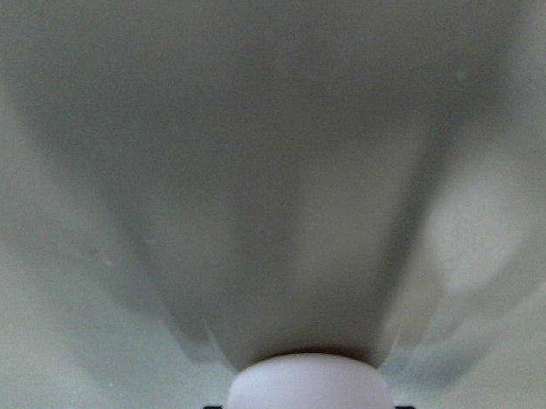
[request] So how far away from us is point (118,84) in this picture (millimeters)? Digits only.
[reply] 63
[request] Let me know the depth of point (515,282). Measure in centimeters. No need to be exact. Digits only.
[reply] 10
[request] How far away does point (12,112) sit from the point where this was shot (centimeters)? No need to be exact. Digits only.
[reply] 7
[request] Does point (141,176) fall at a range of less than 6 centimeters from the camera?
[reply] nope
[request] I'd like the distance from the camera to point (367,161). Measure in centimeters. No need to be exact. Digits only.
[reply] 7
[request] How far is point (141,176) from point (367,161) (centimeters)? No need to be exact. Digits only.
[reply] 4
